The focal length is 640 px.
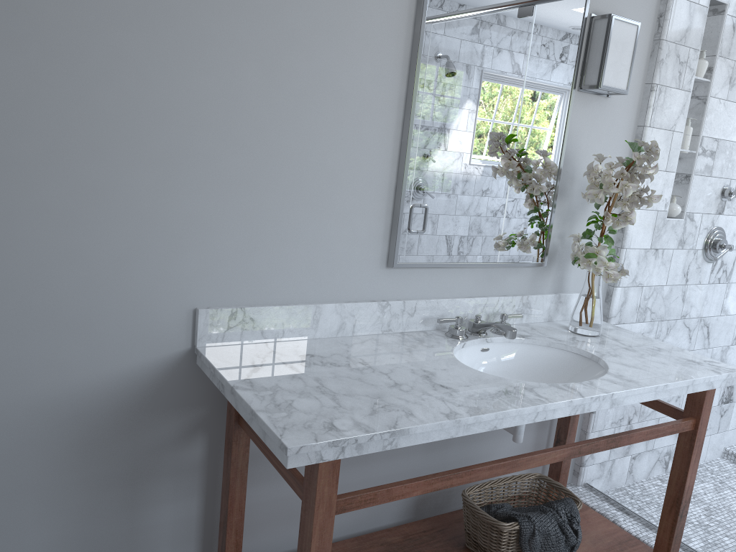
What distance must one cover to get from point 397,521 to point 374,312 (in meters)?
0.84

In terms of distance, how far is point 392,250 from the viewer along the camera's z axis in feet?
6.67

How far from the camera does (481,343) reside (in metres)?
2.16

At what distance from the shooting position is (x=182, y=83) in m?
1.61

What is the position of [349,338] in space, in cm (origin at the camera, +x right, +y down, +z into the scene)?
(-6, 20, 200)

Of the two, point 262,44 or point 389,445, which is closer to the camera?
point 389,445

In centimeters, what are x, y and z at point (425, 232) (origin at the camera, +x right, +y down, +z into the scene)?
(19, -14, 207)

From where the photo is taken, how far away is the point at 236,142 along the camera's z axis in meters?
1.71

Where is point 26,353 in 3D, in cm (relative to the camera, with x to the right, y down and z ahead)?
(-84, 19, 156)

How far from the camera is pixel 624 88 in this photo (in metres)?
2.31

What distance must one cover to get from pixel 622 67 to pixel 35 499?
7.55 feet

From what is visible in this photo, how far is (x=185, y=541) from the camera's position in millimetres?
1903

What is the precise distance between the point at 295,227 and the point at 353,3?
2.14 feet

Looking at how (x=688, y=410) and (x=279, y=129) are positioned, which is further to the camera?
(x=688, y=410)

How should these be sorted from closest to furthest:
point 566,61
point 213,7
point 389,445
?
point 389,445 → point 213,7 → point 566,61

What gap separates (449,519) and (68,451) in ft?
4.42

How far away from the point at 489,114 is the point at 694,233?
3.67 m

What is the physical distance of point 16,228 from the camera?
4.88 ft

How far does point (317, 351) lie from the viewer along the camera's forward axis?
184 cm

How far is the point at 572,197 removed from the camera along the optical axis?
7.96 feet

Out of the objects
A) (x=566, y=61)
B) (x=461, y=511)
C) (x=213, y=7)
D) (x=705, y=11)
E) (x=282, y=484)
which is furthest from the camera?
(x=705, y=11)

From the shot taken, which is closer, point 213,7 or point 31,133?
point 31,133

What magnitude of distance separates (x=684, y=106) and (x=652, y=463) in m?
2.99
